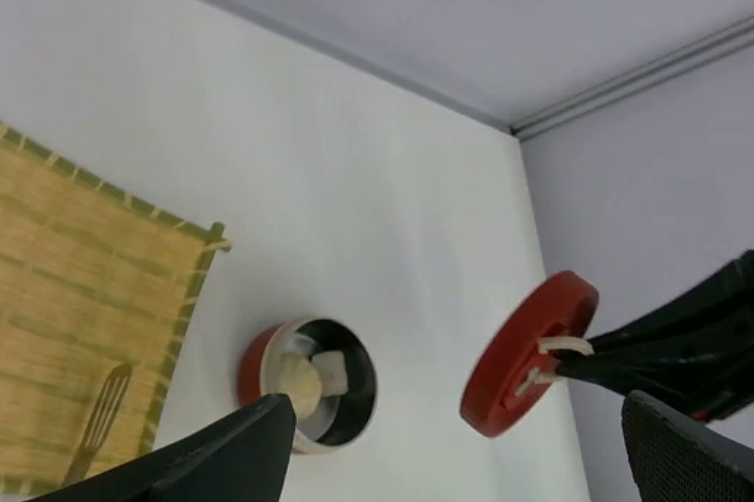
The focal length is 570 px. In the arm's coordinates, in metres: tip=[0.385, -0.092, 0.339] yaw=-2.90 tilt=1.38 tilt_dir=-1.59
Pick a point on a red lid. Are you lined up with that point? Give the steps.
Red lid: pixel (560, 308)
Where the gripper would land if it went straight down: (27, 489)
Error right in the image ~ 0.161 m
Error up in the image ~ 0.098 m
Image right, in the arm's axes = (cos(yaw), sin(yaw)) = (cos(-2.90), sin(-2.90)) = (-0.971, -0.239)
Image up, in the arm's axes = (-sin(yaw), cos(yaw)) = (0.239, -0.971)
Move = error right * image right + error up * image up = 0.161 * (-0.971, -0.239) + 0.098 * (0.239, -0.971) = (-0.133, -0.134) m
Goal = tip + move = (0.385, -0.092) + (-0.133, -0.134) = (0.252, -0.226) m
Length of the move = sqrt((-0.133)**2 + (-0.134)**2) = 0.189 m
Lined up (within 0.02 m)? 0.189 >= 0.02, so no
